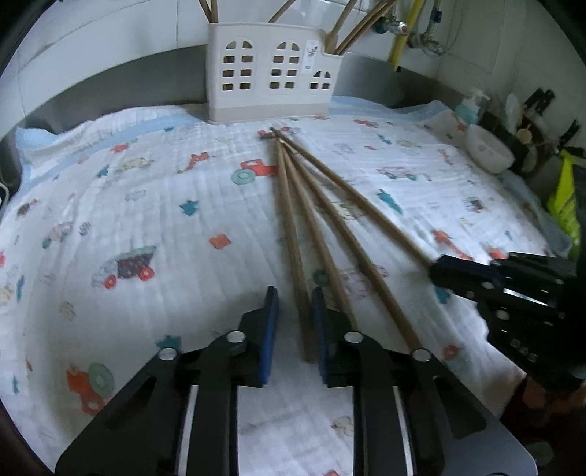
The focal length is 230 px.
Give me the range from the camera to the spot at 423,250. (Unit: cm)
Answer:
approx. 16.2 centimeters
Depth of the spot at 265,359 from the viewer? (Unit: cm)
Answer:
approx. 7.0 centimeters
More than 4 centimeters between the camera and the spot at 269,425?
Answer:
yes
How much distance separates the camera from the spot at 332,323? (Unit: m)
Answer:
approx. 0.089 meters
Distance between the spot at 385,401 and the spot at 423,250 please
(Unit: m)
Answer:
approx. 0.144 meters
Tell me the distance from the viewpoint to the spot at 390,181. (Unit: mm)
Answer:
approx. 220 millimeters
